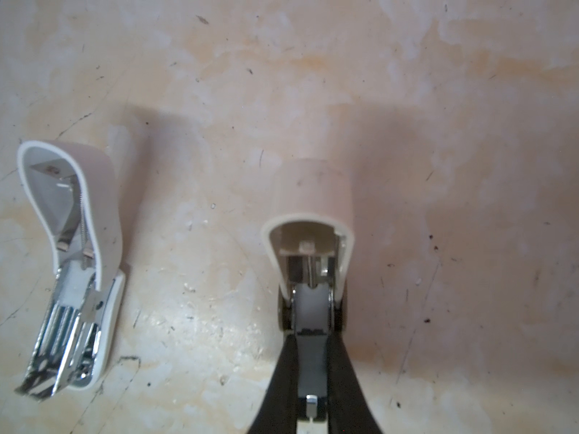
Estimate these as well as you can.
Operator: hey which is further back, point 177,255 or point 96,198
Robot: point 177,255
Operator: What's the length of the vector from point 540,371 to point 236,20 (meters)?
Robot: 0.215
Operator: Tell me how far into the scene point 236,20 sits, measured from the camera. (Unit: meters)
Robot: 0.120
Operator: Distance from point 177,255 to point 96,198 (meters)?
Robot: 0.042
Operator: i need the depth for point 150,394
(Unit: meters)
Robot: 0.131
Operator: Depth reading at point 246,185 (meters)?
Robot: 0.122
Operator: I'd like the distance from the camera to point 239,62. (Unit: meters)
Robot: 0.121
